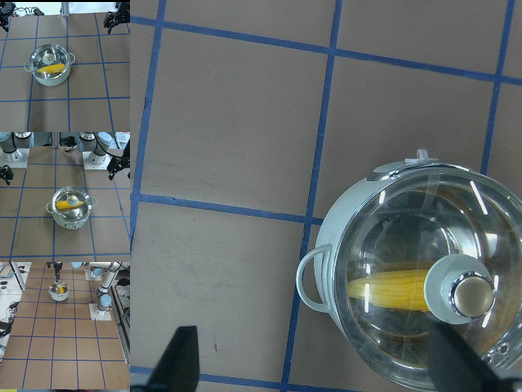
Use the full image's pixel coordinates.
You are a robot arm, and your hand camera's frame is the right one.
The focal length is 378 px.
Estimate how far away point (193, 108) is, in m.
0.521
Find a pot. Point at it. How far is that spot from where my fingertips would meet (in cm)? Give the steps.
Where the fingertips would meet: at (310, 332), depth ≈ 16.0 cm
Pot: at (344, 244), depth ≈ 39.9 cm
Forward = object depth - fingertip depth = 39.9 - 16.0 = 23.9 cm
Right of the fingertips ≈ 5.4 cm
Down from the fingertips ≈ -0.6 cm
Distance = √(forward² + right² + down²) = √(23.9² + 5.4² + (-0.6)²) = 24.5 cm
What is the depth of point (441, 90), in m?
0.537
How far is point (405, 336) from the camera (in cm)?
46.1
